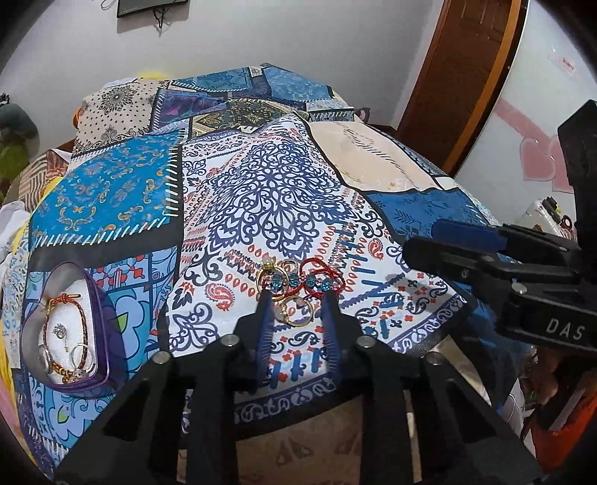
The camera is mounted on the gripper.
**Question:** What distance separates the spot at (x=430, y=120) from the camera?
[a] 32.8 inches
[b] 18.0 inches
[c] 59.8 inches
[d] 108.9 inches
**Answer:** c

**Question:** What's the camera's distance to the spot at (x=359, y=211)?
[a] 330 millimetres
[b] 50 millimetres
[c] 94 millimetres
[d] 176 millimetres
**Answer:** d

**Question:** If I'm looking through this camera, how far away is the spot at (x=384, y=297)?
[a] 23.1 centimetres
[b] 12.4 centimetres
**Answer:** b

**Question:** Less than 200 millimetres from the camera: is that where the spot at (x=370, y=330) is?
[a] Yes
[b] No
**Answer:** a

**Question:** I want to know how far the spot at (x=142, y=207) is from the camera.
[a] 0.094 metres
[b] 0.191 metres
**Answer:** b

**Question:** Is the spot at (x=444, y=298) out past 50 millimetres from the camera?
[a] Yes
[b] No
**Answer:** a

